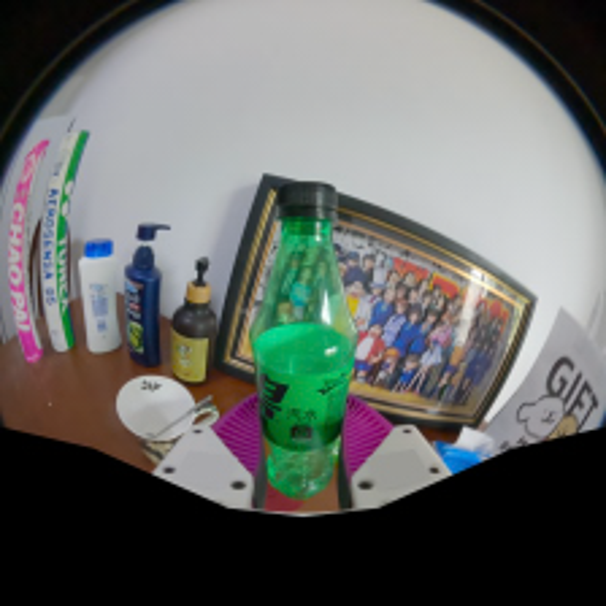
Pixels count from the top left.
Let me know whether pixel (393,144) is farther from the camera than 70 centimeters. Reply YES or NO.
NO
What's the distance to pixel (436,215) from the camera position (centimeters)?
37.4 centimeters
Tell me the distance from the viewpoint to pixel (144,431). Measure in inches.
7.1 inches
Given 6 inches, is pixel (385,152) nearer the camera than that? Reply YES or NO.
NO
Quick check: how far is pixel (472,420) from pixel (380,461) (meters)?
0.527 meters
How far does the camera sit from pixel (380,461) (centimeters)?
7.4 centimeters
